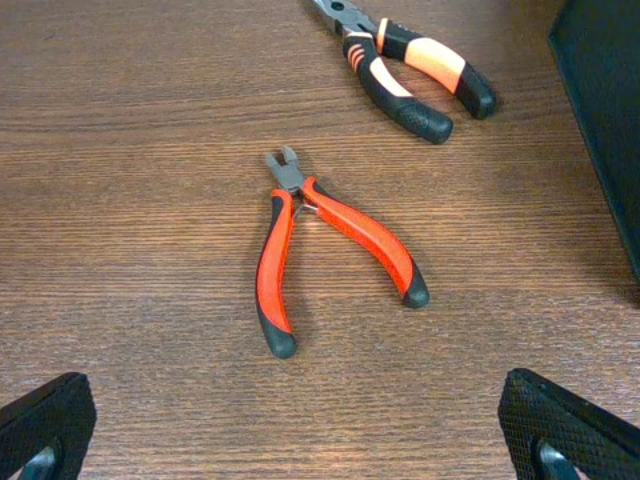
the red pliers seen at (356, 226) forward separation from the gripper tips along the gripper's axis: 11 centimeters
the red pliers seen at (356, 226) L-R distance from jaws: 3 centimeters to the right
